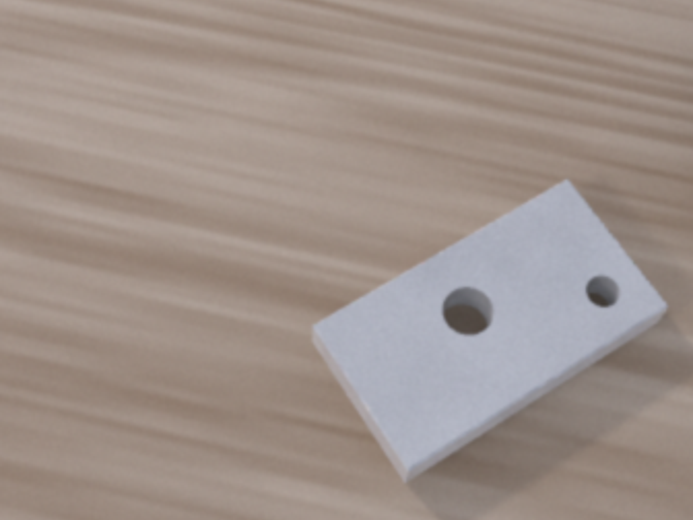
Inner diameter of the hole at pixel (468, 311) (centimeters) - 1.0 cm
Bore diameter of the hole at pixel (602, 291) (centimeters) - 0.7 cm
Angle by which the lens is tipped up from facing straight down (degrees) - 25°
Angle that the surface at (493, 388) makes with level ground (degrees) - 0°
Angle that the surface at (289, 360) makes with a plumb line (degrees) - 90°
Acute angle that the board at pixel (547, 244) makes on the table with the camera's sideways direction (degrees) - 32°
